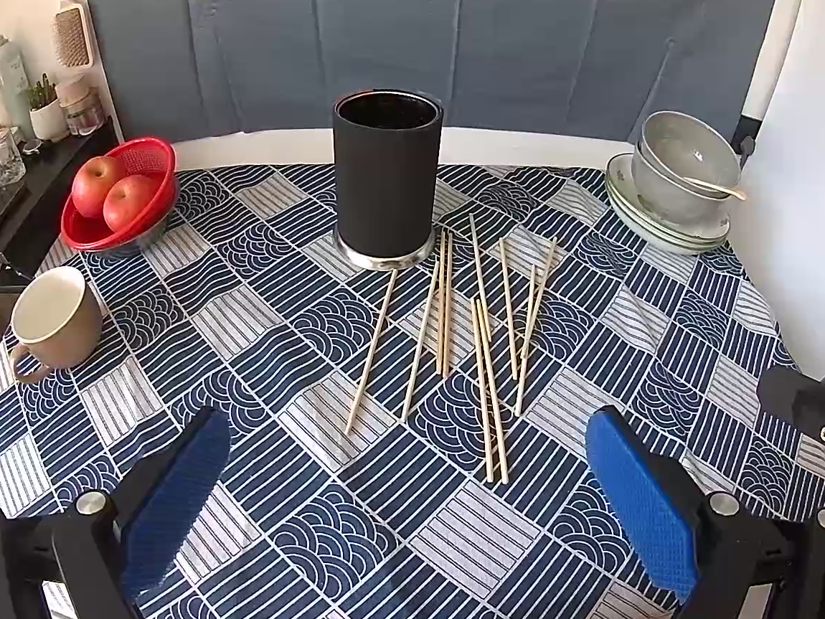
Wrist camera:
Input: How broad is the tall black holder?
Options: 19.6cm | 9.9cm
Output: 9.9cm
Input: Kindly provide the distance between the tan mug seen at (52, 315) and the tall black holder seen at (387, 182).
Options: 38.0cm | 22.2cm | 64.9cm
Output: 38.0cm
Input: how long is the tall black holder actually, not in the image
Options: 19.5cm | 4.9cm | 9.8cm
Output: 19.5cm
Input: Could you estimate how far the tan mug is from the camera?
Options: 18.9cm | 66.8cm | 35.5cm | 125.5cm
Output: 35.5cm
